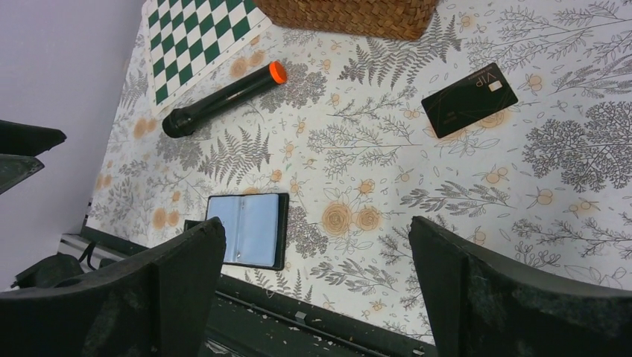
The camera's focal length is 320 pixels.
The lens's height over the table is 358 mm.
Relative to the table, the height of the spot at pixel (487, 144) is 0 mm.
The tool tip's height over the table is 229 mm.
